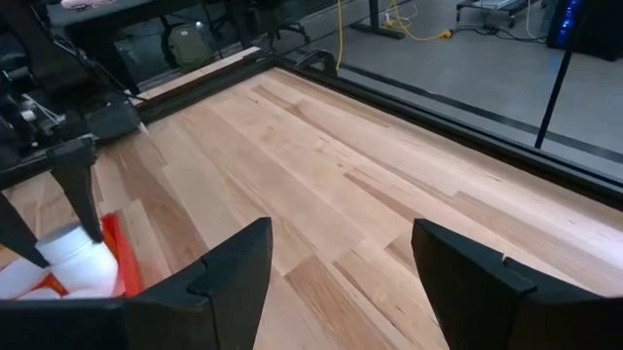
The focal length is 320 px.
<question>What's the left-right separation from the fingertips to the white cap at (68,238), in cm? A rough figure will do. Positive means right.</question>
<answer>-21</answer>
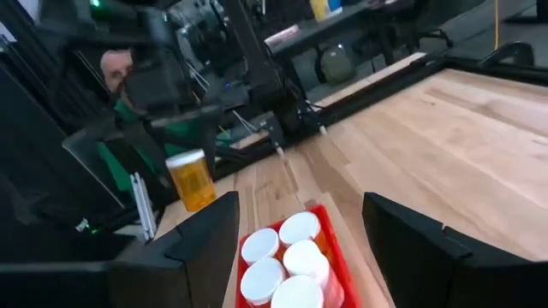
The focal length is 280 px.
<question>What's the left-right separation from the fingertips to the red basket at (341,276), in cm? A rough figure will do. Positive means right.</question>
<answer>5</answer>
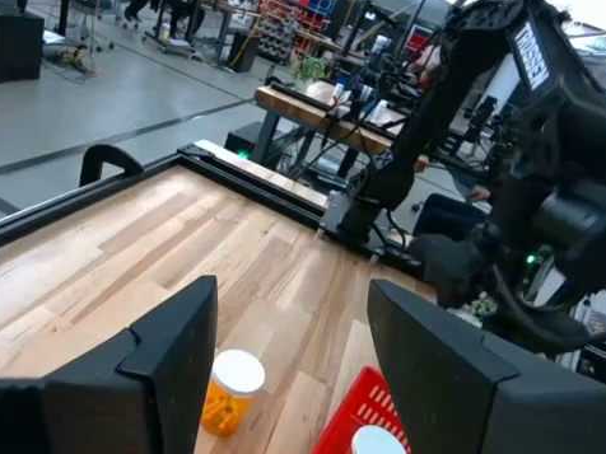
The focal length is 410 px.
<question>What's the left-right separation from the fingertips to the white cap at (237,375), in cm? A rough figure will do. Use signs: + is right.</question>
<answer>-3</answer>
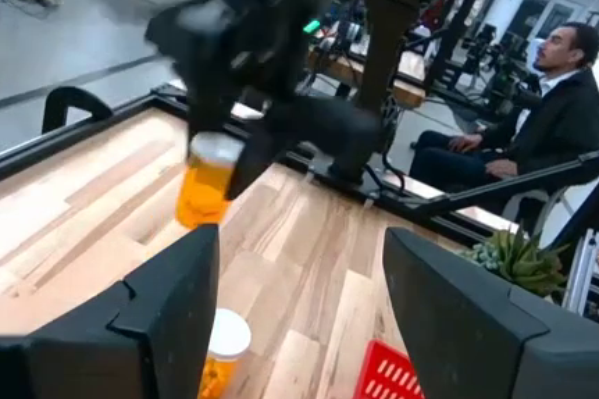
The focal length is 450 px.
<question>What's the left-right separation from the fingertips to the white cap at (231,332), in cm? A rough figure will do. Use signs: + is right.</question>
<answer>-4</answer>
